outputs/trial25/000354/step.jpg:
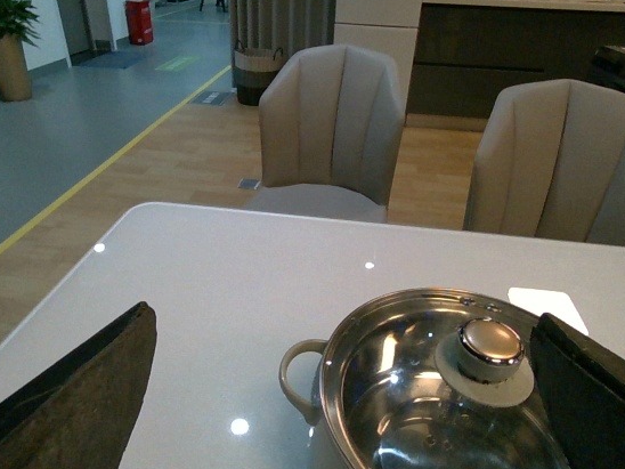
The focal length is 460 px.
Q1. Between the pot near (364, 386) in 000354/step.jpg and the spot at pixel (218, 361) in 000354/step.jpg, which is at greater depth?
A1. The spot at pixel (218, 361) in 000354/step.jpg is the more distant one.

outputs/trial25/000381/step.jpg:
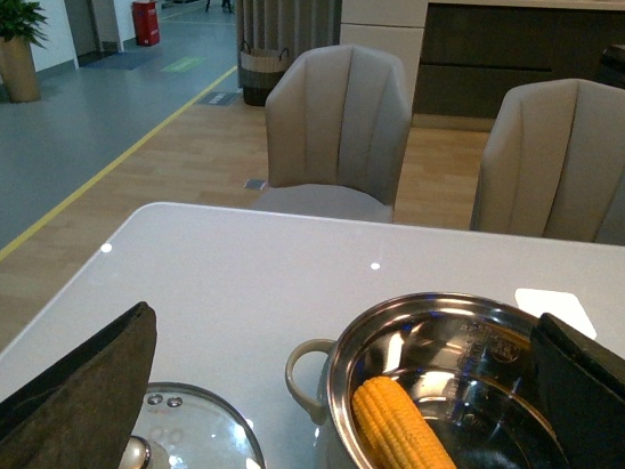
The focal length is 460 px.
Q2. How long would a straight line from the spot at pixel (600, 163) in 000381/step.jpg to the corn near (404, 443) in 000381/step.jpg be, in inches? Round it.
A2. Around 41 inches.

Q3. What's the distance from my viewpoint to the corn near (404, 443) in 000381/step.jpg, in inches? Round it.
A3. The corn near (404, 443) in 000381/step.jpg sits about 14 inches away.

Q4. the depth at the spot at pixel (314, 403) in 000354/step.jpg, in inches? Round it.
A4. It's about 15 inches away.

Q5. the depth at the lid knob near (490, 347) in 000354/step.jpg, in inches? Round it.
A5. 13 inches or so.

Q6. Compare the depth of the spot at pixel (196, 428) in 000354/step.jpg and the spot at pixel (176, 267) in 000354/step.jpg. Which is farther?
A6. The spot at pixel (176, 267) in 000354/step.jpg, I'd say.

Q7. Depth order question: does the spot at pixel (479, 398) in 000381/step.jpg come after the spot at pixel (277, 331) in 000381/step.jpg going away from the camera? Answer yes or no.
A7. no

